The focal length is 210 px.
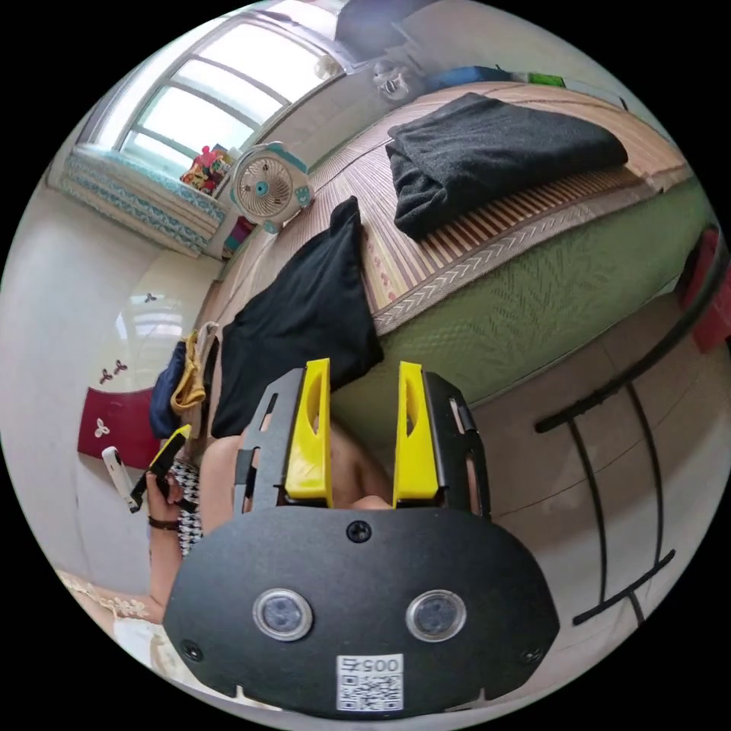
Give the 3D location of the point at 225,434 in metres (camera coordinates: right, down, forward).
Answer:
(-0.351, 0.160, 0.441)

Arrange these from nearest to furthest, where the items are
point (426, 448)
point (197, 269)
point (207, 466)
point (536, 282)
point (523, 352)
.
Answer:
point (426, 448)
point (536, 282)
point (523, 352)
point (207, 466)
point (197, 269)

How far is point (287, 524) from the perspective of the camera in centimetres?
4.5

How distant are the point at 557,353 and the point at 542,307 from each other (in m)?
0.071

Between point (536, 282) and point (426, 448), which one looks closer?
point (426, 448)

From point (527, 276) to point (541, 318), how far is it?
1.79 inches

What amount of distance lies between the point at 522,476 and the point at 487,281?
608 mm

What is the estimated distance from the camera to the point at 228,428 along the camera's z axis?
43.5 cm

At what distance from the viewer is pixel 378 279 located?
0.888ft

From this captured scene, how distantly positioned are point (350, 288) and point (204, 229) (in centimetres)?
203.2

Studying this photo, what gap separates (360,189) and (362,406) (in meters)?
0.490

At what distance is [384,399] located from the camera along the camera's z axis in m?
0.273

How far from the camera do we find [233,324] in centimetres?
58.8

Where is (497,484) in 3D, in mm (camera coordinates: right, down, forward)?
(394, 351, 523)

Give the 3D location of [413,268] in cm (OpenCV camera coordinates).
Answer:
(5.3, -11.9, 23.4)

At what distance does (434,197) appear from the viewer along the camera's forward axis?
0.584 feet

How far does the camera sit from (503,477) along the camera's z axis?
519mm

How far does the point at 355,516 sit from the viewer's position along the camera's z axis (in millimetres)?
48

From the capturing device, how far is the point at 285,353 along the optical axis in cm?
35.1

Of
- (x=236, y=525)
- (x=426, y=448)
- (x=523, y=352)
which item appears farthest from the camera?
(x=523, y=352)

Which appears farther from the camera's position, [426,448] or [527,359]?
[527,359]

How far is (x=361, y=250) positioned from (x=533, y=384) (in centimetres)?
61.2
